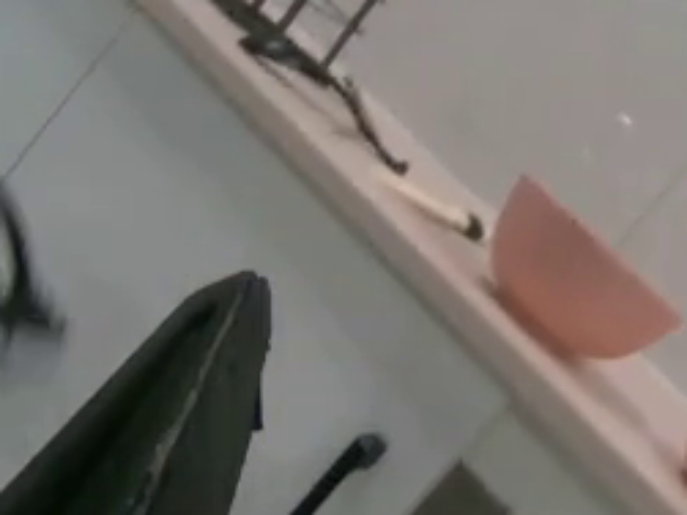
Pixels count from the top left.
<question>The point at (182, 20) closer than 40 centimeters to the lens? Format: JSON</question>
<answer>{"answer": false}</answer>
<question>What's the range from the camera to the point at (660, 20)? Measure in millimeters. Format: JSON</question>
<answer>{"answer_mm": 1082}</answer>
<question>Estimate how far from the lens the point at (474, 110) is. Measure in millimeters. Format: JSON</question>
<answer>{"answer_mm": 1195}</answer>
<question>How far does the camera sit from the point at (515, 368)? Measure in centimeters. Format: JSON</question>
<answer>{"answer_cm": 48.4}</answer>
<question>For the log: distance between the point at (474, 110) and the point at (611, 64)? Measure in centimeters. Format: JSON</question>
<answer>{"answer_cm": 19.2}</answer>
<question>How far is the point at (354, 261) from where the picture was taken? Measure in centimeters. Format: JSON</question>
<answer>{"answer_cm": 55.7}</answer>
